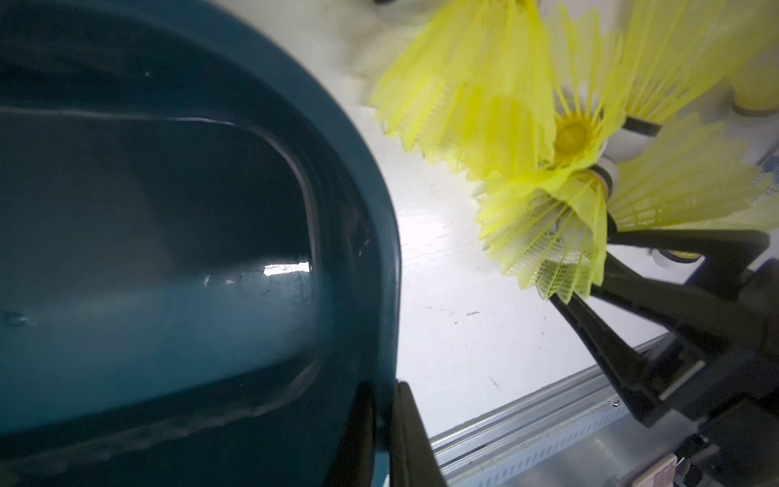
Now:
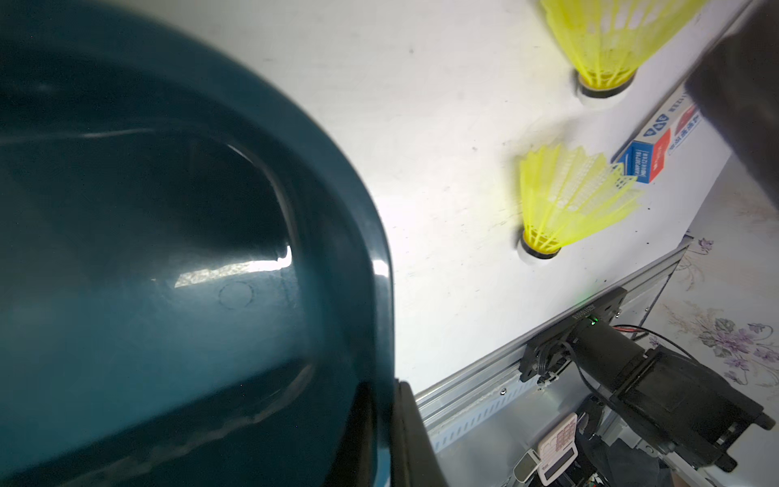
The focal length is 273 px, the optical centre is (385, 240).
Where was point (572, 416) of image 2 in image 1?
[671, 458]
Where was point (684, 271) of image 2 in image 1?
out of view
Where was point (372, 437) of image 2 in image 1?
on the gripper
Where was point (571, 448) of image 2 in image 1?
out of view
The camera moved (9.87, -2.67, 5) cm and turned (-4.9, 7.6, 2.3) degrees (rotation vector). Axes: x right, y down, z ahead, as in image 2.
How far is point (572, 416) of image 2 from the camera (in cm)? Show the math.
Same point in image 1: (671, 458)
Lens distortion: small, but non-square pixels can throw off triangulation
Depth ≈ 61.2 cm
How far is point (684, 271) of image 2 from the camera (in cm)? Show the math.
Same point in image 1: out of view, so can't triangulate
Depth ≈ 49.7 cm
